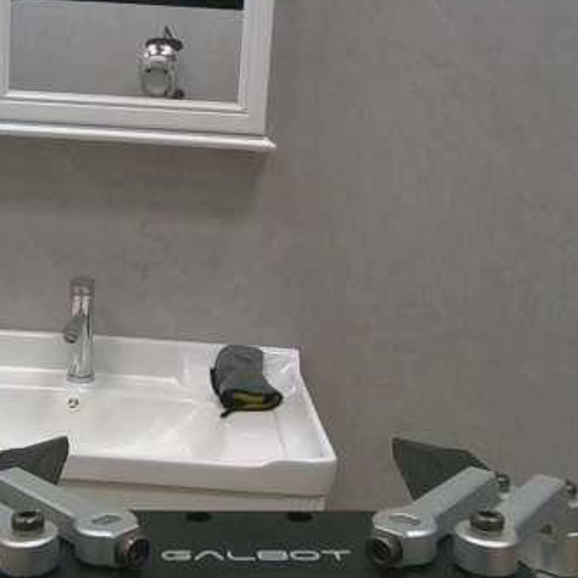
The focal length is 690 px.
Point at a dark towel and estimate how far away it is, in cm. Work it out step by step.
Location: (239, 384)
Edges: (214, 390), (263, 372)
Size in pixels = sqrt((263 - 214)**2 + (390 - 372)**2) = 52 px
Actual size ~ 8.9 cm
Depth = focal length * actual size / size in pixels = 690 * 8.9 / 52 = 118.1 cm
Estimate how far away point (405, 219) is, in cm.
120.4
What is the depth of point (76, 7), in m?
1.100
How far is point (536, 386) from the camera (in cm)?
123.7
